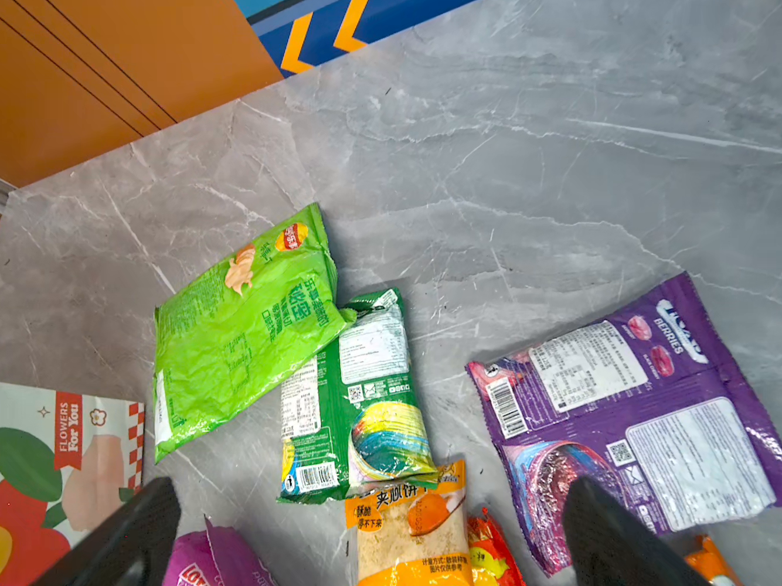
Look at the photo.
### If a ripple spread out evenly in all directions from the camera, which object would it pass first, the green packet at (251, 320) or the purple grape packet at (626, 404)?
the purple grape packet

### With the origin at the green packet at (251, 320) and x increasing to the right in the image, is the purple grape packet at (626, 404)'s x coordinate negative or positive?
positive

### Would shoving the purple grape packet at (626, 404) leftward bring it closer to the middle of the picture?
yes

